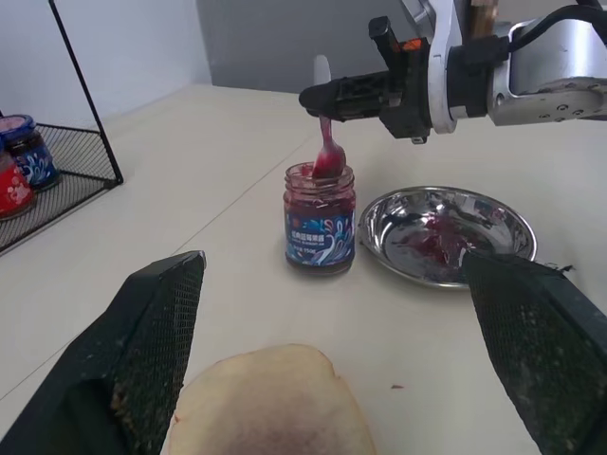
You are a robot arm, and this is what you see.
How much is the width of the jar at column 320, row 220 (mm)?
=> 54
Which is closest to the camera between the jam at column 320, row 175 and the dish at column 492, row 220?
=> jam
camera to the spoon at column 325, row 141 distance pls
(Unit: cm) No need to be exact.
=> 29
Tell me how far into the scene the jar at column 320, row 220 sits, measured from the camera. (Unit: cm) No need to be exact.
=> 28
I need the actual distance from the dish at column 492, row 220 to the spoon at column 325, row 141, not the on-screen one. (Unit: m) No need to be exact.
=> 0.17
